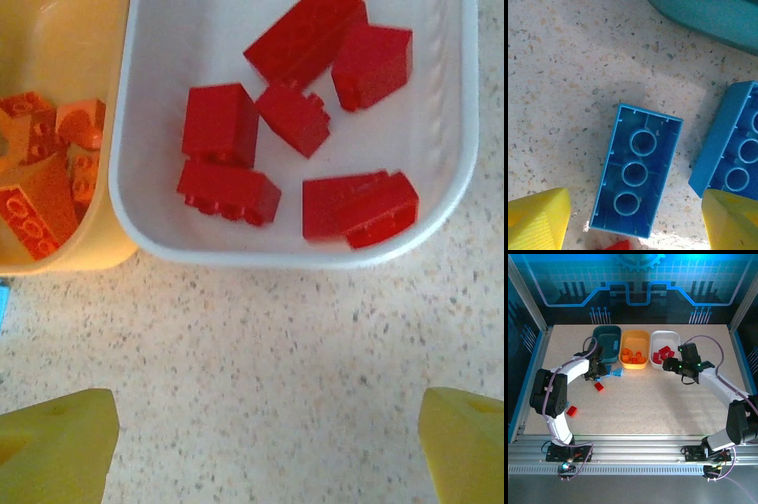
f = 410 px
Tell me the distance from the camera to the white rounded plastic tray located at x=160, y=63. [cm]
23.2 centimetres.

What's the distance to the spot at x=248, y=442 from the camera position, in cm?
22.1 centimetres.

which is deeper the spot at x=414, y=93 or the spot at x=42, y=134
The spot at x=42, y=134.

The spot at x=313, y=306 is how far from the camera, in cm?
22.1 centimetres.

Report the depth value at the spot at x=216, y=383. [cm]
23.4 centimetres.

